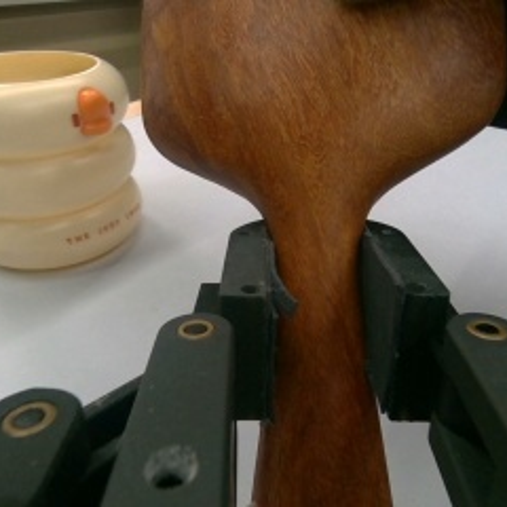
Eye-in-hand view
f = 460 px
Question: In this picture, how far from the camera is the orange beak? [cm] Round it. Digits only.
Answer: 22

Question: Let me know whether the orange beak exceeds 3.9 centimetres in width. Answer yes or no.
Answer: no

